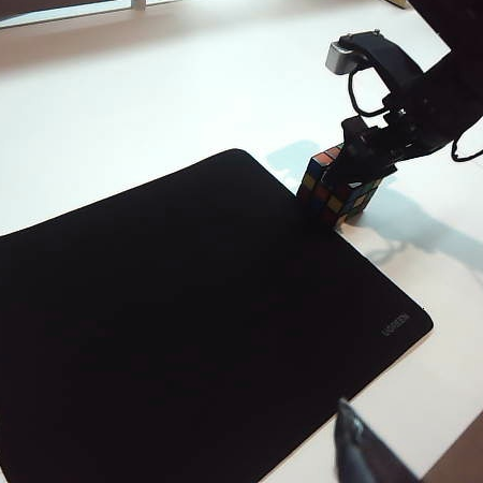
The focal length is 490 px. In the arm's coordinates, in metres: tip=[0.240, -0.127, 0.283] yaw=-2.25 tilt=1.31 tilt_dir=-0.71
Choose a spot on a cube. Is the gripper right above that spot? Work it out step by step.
Cube: at (334, 188)
Spot straight below the gripper: below the picture
Error right in the picture ≈ 0.155 m
Error up in the picture ≈ 0.338 m
Picture right, in the arm's axes = (cos(yaw), sin(yaw)) = (cos(-2.25), sin(-2.25)) = (-0.628, -0.778)
Picture up, in the arm's axes = (-sin(yaw), cos(yaw)) = (0.778, -0.628)
Move = error right × picture right + error up × picture up = 0.155 × (-0.628, -0.778) + 0.338 × (0.778, -0.628) = (0.166, -0.333) m
Goal = tip + move = (0.240, -0.127) + (0.166, -0.333) = (0.406, -0.460) m
Distance to move = √(0.166² + (-0.333)²) = 0.372 m
Lined up (within 0.02 m)? 0.372 ≥ 0.02, so no
